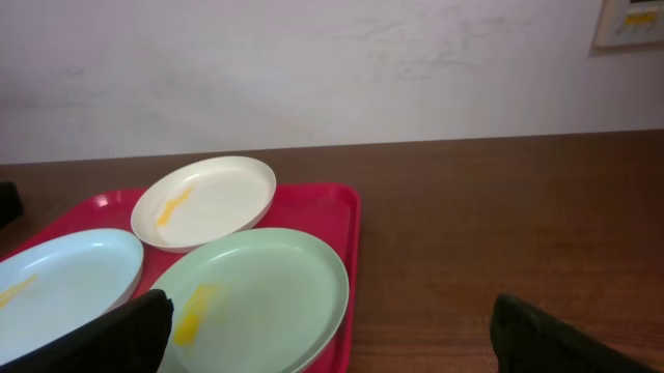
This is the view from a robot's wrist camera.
Question: Quick one: lateral offset from the jaws to the white plate @ (x=209, y=201)? Answer in a sentence.
Answer: That's 169 mm left.

Question: Determine the axial distance between the fingertips and the white plate @ (x=209, y=201). Tell me briefly.
Answer: Something like 342 mm.

